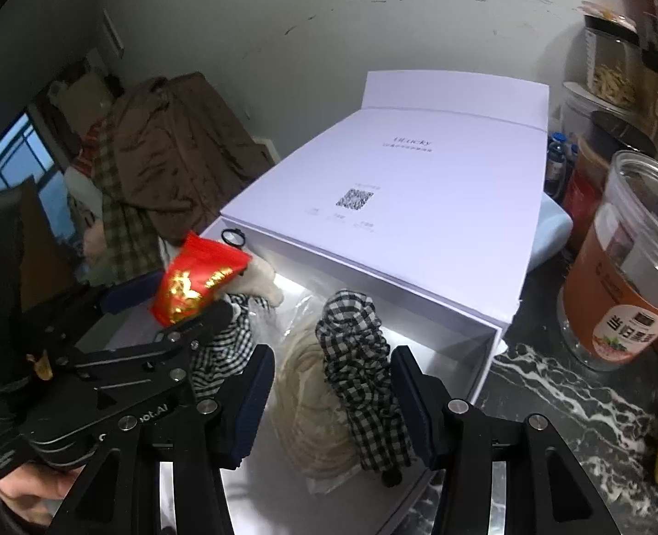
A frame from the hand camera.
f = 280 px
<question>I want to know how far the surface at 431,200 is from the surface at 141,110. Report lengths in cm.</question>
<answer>68.8 centimeters or so.</answer>
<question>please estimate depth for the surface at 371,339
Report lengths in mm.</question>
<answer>Estimated at 123 millimeters.</answer>
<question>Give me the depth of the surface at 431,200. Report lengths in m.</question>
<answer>Around 0.161 meters.</answer>
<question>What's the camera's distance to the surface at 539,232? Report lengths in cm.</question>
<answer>It's about 15.7 centimeters away.</answer>
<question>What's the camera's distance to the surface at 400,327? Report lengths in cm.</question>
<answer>The camera is 16.2 centimeters from the surface at 400,327.</answer>
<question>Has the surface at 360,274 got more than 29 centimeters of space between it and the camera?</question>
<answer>No.</answer>
